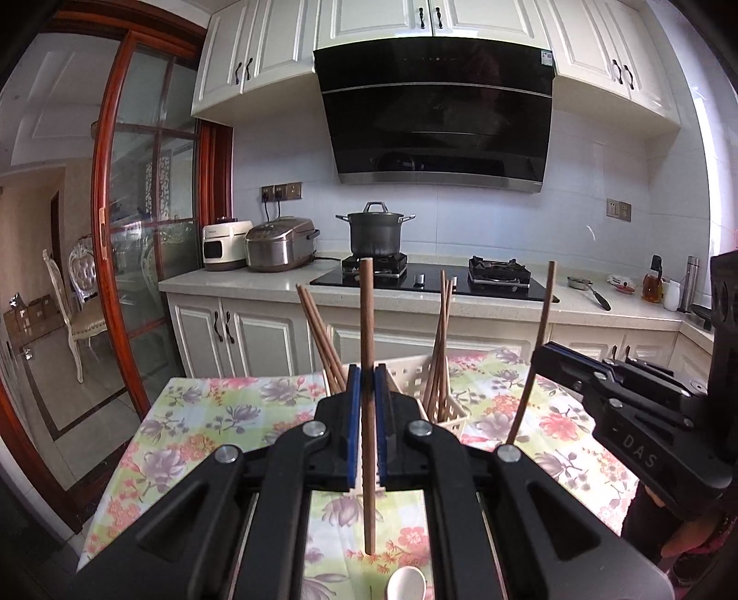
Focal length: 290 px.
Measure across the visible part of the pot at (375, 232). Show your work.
True span ≈ 26.0 cm
Edges: (350, 240), (414, 215)
Span in pixels = √((414 − 350)² + (240 − 215)²) = 69 px
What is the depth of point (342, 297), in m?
0.816
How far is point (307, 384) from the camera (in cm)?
53.1
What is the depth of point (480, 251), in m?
1.233
